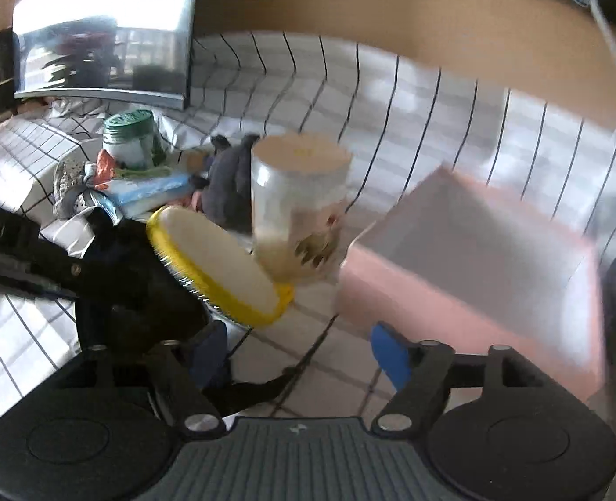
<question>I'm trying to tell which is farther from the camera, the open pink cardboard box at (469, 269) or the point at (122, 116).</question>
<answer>The point at (122, 116)</answer>
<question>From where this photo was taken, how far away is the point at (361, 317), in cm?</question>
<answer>About 22.9 centimeters</answer>
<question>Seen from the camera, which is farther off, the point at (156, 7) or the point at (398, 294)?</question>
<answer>The point at (156, 7)</answer>
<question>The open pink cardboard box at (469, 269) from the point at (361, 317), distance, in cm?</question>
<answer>About 13.8 centimeters</answer>
